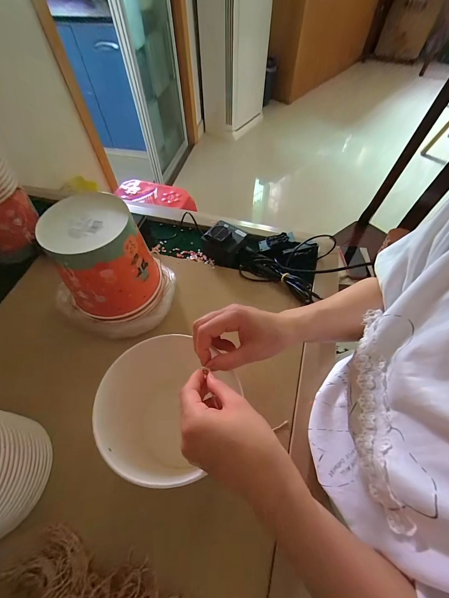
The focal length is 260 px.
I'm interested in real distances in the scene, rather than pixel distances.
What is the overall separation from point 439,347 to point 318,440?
8.04 inches

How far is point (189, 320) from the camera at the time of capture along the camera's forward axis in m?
0.50

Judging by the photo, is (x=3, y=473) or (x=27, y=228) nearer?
(x=3, y=473)

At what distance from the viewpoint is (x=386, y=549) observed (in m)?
0.22

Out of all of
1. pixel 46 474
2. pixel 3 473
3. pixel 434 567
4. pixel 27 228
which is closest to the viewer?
pixel 434 567

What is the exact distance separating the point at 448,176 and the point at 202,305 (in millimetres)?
959

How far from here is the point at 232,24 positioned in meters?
1.95

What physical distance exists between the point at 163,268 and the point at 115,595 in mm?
472

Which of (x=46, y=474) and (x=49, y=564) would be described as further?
(x=46, y=474)

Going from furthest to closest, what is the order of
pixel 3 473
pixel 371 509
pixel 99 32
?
pixel 99 32, pixel 3 473, pixel 371 509

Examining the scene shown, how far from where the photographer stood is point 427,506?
0.590 feet

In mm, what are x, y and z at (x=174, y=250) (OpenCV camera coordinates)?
(-117, -104, 608)

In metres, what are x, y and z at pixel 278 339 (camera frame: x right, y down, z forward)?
(0.057, 0.048, 0.277)

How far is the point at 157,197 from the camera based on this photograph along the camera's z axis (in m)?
0.99

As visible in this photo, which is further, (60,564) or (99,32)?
(99,32)

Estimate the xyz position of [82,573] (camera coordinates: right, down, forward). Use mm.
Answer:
(-169, 327, 265)

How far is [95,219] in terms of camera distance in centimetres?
38.9

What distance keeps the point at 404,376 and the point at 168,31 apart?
7.675ft

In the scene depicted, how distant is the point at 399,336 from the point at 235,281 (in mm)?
317

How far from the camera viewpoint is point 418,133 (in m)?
0.96

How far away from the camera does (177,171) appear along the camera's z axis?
2557 mm

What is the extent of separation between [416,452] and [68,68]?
1.51 m

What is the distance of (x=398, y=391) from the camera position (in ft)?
0.80
